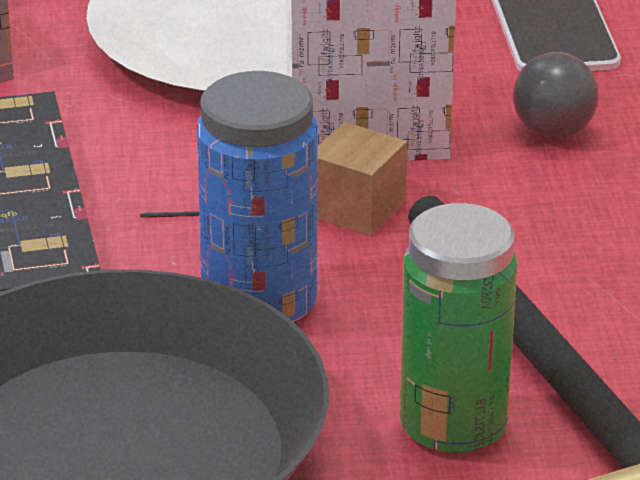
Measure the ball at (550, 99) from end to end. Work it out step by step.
Actual size ≈ 5.6 cm
Edge pixels: (525, 125), (585, 65)
Size in the image = √((585 - 525)² + (125 - 65)²) = 85 px
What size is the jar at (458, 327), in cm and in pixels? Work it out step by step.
Actual size ≈ 14.2 cm
Edge pixels: (455, 452), (461, 203)
Size in the image = √((461 - 455)² + (452 - 203)²) = 249 px
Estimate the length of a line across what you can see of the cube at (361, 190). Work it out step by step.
Actual size ≈ 6.8 cm
Edge pixels: (360, 232), (363, 128)
Size in the image = √((363 - 360)² + (232 - 128)²) = 104 px
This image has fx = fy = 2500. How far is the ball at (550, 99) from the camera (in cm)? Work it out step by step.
Distance = focal length · actual size / size in the image = 2500 · 5.6 / 85 = 164.7 cm
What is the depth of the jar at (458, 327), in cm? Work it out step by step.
Distance = focal length · actual size / size in the image = 2500 · 14.2 / 249 = 142.6 cm
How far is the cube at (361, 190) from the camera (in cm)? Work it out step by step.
Distance = focal length · actual size / size in the image = 2500 · 6.8 / 104 = 163.5 cm
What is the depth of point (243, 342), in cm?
146.0
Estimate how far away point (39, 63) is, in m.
1.771
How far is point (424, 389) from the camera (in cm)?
138.8
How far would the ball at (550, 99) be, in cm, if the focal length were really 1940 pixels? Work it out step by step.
Distance = focal length · actual size / size in the image = 1940 · 5.6 / 85 = 127.8 cm
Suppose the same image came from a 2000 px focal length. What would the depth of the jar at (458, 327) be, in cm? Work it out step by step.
Distance = focal length · actual size / size in the image = 2000 · 14.2 / 249 = 114.1 cm
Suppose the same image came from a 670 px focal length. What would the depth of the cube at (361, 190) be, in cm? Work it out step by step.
Distance = focal length · actual size / size in the image = 670 · 6.8 / 104 = 43.8 cm
